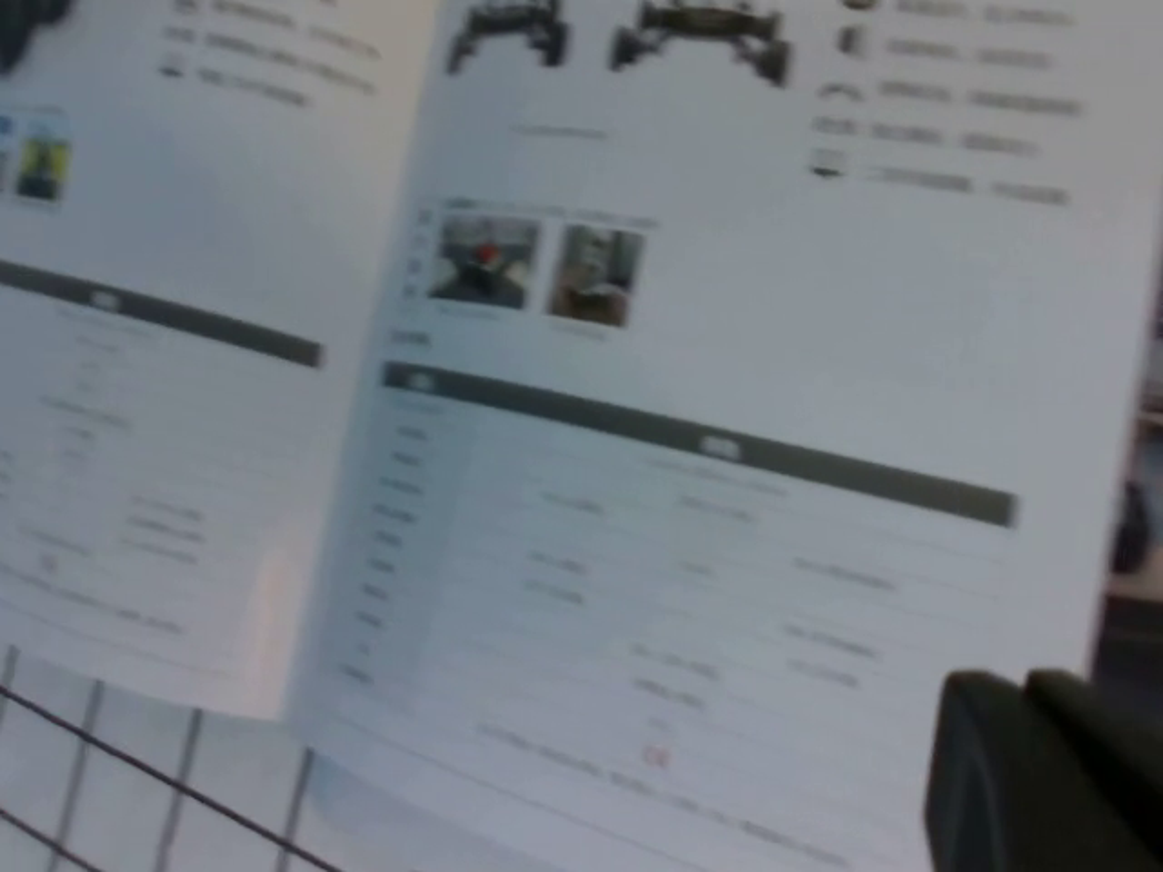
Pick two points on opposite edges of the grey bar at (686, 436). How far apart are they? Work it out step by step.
Actual size ≈ 18.0 cm
Endpoints: (385, 368), (1014, 512)
Size in the image = √((1014 - 385)² + (512 - 368)²) = 645 px
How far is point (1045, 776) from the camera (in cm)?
9.3
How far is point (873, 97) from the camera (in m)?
0.28
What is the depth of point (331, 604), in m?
0.33
